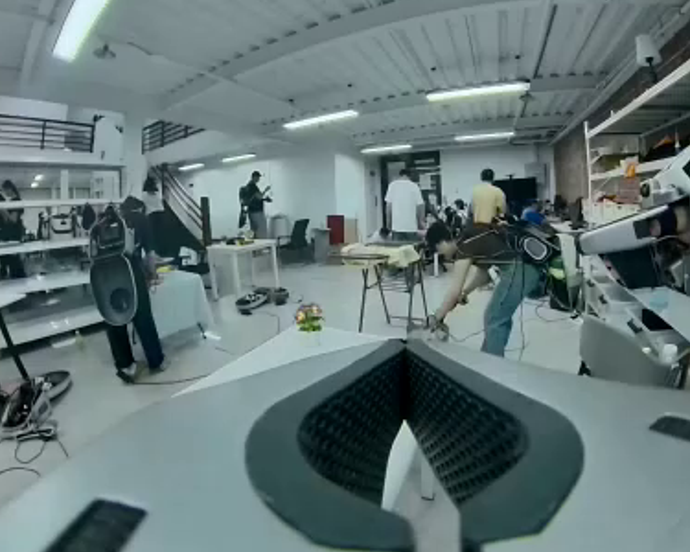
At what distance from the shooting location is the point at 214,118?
4089 mm

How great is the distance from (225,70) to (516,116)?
4497 millimetres

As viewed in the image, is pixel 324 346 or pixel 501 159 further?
pixel 501 159

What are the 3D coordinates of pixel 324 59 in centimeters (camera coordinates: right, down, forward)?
(-32.5, -237.0, 251.2)

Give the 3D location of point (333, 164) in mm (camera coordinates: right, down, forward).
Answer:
(-247, -1989, 4768)

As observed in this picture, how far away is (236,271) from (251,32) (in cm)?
278.1

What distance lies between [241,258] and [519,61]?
494.3 cm

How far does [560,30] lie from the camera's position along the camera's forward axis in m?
1.456

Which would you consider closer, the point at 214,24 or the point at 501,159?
the point at 214,24

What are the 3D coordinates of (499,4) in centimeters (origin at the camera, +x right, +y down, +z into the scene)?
(104.3, -188.4, 114.3)

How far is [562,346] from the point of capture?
196.3 centimetres

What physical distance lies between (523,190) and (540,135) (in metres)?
1.098

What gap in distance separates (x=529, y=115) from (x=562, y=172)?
1.207 metres

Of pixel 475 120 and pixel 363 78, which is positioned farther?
pixel 475 120

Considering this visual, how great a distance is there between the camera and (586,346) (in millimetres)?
1013

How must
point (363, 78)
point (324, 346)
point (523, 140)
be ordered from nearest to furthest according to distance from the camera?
1. point (324, 346)
2. point (363, 78)
3. point (523, 140)

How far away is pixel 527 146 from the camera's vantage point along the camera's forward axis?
372.2 centimetres

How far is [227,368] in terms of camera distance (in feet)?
2.969

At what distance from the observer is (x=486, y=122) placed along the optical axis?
12.493 ft

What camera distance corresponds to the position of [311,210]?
517.1cm

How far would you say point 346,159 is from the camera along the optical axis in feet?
15.462

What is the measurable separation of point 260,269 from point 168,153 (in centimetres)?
335.5

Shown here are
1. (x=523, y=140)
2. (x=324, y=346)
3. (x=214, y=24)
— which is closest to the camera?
(x=324, y=346)
